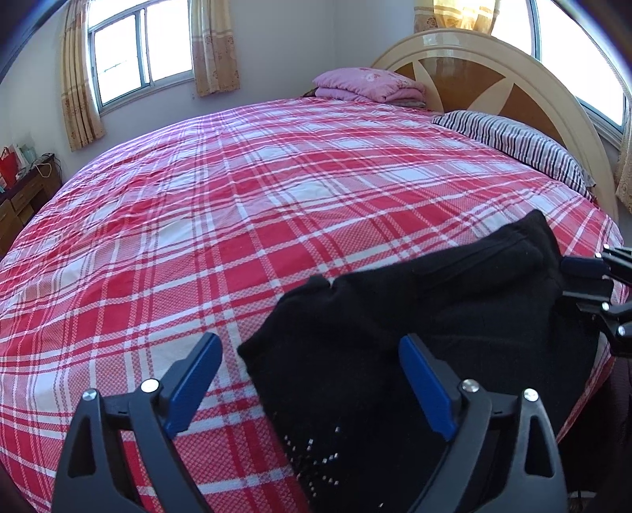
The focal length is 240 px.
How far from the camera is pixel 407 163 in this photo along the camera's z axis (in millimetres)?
359

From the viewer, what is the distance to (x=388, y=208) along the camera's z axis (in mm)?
246

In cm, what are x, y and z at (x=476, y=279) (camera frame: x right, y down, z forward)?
(10.0, 0.6, 11.9)

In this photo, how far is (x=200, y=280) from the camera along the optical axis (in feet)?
0.620

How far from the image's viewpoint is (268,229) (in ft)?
0.757

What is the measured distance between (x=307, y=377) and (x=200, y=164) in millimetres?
425

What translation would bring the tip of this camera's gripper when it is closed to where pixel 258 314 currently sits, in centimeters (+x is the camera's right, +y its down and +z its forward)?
(-3.4, -0.4, 3.3)

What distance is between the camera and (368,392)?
3.83 inches

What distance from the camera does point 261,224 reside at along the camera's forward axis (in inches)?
9.32

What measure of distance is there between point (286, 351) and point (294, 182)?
24.5cm

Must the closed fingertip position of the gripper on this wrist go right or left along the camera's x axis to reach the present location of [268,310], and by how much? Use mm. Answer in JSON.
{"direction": "left", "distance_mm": 28}

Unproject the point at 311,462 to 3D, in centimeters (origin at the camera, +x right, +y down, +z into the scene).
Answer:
(0.1, 8.6, 8.2)

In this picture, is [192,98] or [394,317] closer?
[394,317]

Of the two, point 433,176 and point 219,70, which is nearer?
point 433,176

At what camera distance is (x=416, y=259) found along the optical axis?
13.1cm

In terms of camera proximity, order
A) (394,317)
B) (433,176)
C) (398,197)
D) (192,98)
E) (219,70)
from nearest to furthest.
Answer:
(394,317), (398,197), (433,176), (219,70), (192,98)

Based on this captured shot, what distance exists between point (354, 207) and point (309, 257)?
0.092m

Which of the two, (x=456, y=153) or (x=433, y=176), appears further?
(x=456, y=153)

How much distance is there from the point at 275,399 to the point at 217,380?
5.0 centimetres

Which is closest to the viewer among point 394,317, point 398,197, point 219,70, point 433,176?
point 394,317

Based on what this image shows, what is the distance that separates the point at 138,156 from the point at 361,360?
792mm

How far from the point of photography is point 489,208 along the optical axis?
0.743ft

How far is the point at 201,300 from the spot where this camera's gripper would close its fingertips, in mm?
93

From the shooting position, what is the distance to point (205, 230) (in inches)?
9.37

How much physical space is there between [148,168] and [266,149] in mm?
285

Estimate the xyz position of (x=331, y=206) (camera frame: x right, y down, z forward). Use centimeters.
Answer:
(2.5, -6.8, 25.6)

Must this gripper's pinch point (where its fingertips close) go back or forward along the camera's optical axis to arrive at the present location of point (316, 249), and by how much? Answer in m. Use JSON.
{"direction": "forward", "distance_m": 0.073}
